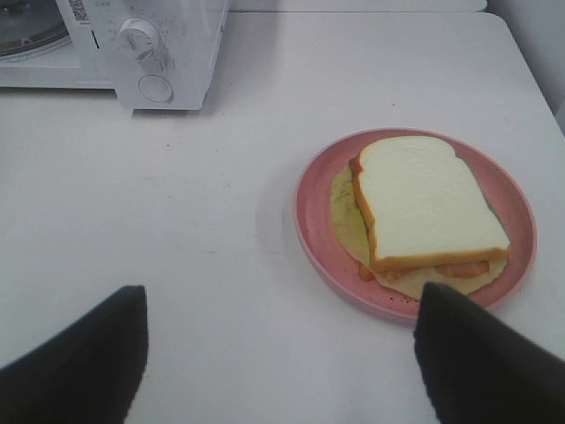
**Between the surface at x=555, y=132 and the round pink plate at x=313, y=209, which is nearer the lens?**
round pink plate at x=313, y=209

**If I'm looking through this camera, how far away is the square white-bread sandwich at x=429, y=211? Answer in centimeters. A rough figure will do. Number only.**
38

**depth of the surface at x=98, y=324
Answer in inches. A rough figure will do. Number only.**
4

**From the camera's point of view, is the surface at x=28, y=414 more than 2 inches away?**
yes

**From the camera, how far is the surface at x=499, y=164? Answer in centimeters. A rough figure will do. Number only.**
48

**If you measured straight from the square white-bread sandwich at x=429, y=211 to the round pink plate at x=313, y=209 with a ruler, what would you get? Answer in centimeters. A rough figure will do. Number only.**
11

